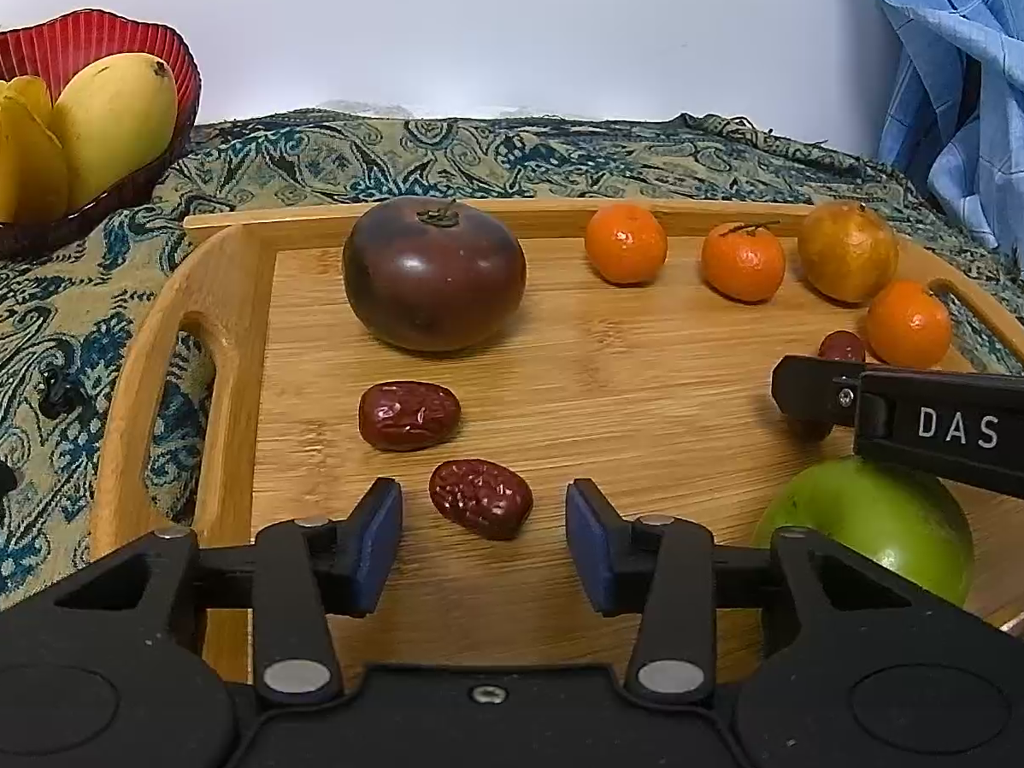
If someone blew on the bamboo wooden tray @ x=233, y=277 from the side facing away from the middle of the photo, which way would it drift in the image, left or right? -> Right.
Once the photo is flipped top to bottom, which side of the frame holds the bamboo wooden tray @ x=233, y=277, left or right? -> Left.
